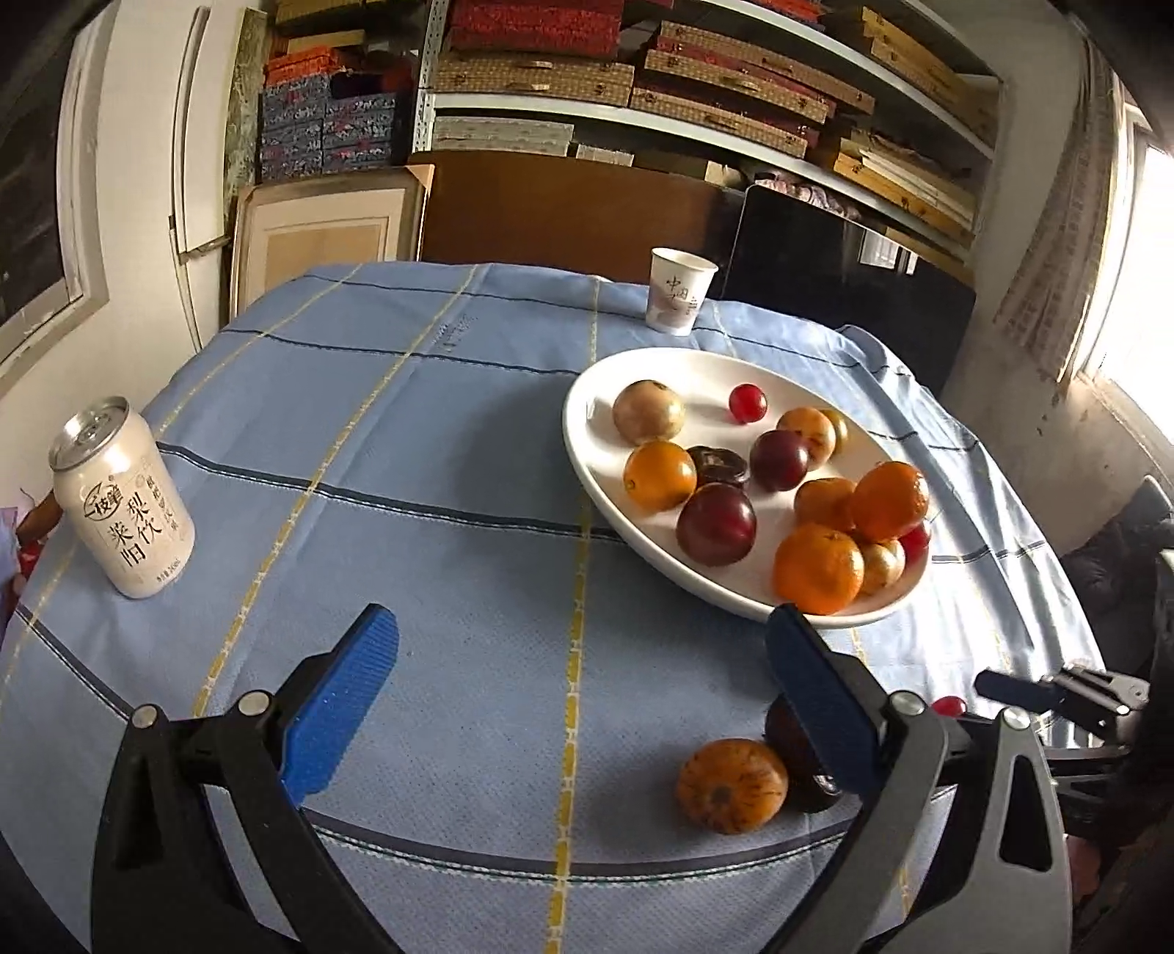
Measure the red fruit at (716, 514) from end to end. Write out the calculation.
Physical size ≈ 4.0 cm
Edge pixels: (716, 483), (716, 566)
Size in pixels = 566 - 483 = 83 px
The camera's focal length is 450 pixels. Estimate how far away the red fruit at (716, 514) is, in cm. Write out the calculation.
Depth = focal length * physical size / size in pixels = 450 * 4.0 / 83 = 21.7 cm
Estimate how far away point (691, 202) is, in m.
1.066
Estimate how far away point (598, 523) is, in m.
0.246
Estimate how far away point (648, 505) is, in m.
0.232
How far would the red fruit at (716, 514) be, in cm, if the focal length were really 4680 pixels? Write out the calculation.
Depth = focal length * physical size / size in pixels = 4680 * 4.0 / 83 = 225.5 cm
